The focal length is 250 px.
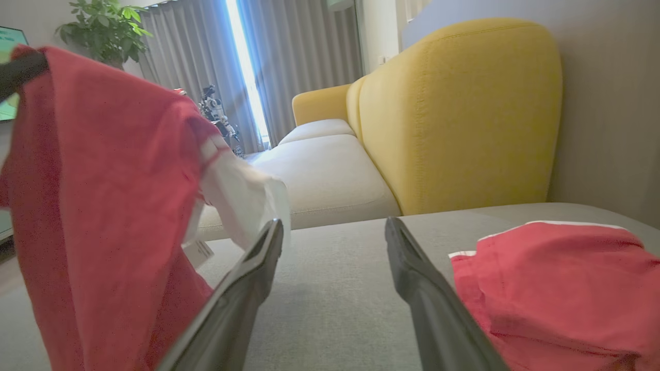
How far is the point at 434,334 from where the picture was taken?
0.206 feet

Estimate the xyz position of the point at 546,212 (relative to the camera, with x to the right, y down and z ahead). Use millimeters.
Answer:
(339, 10, 390)

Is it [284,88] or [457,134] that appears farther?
[284,88]

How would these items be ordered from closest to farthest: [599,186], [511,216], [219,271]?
[219,271] → [511,216] → [599,186]

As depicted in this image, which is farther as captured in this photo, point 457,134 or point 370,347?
point 457,134

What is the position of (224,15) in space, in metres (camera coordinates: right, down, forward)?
(-1.355, -2.443, 3.172)

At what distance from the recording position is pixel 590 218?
0.347m

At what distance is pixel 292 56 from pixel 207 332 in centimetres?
387.8

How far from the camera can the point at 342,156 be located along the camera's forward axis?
0.972m

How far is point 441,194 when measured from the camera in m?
0.548

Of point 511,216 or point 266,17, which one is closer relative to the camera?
point 511,216

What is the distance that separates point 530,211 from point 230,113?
12.674 feet

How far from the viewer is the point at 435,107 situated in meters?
0.480

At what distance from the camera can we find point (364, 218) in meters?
0.620

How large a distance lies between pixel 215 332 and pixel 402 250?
6.0 cm

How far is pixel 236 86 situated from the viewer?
346.0cm

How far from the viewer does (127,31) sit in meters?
2.607

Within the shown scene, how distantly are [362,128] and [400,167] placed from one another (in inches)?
35.67

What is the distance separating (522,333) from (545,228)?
12.3cm

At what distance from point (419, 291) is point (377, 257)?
0.826ft

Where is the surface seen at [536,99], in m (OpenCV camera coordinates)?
(0.386, -0.201, 0.462)

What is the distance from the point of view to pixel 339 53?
3.309 metres

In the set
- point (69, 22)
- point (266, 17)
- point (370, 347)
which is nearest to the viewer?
point (370, 347)
